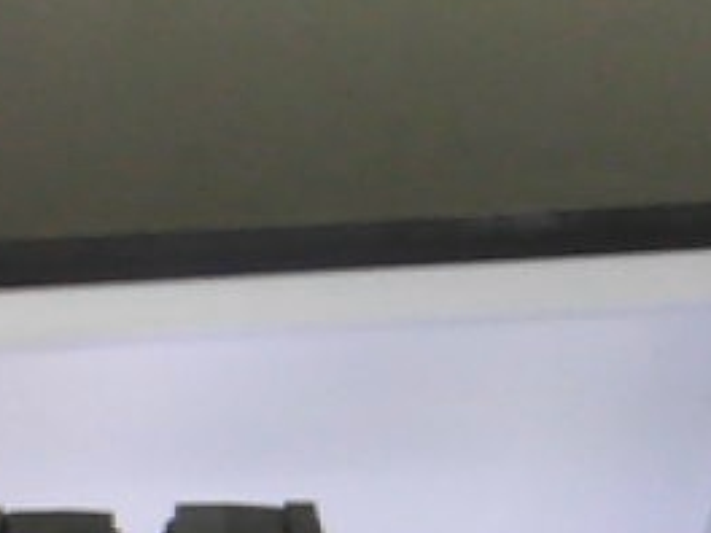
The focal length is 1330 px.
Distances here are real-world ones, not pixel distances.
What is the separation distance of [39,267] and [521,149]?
23.1cm

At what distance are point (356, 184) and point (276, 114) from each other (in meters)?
0.08

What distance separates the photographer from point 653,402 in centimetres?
115.3

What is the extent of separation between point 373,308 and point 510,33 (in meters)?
0.26

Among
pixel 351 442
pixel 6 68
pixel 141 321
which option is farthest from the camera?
pixel 351 442

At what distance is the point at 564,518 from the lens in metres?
1.19

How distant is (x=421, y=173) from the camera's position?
57.9 centimetres

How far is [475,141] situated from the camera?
2.017 ft

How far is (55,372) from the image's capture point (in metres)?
0.96

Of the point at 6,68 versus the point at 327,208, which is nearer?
the point at 327,208

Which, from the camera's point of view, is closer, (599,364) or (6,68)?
(6,68)

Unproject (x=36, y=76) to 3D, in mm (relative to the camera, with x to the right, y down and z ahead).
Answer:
(-156, -94, 637)

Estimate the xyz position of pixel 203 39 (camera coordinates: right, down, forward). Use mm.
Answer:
(-81, -122, 705)

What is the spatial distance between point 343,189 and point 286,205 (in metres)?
0.03

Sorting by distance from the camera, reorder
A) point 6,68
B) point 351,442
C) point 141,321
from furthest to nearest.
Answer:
point 351,442
point 6,68
point 141,321

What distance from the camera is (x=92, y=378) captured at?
0.98 m

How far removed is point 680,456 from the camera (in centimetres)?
119.3

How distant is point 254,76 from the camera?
0.66 metres

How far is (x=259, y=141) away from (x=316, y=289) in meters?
0.09

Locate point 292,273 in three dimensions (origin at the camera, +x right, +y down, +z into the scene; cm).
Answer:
(-2.5, 0.3, 53.3)

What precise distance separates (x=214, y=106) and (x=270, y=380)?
1.440 feet

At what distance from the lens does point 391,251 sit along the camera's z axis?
21.31 inches
